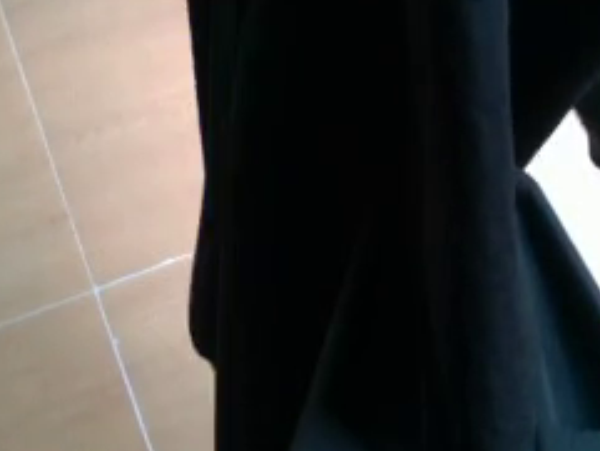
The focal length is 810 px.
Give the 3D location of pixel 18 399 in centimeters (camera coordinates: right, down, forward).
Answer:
(-39.1, 24.7, 118.9)

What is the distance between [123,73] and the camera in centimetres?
145.2

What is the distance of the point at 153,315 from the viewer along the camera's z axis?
4.068ft

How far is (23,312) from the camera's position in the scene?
1.249 metres

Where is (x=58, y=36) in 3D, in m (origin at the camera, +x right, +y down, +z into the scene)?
(-0.425, -0.339, 1.494)

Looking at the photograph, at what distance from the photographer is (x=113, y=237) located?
130.2 cm

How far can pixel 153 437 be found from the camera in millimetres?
1157

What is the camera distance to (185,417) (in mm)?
1169

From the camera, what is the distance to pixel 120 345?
1.221 meters

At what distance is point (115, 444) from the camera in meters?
1.154

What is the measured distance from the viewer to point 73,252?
50.89 inches
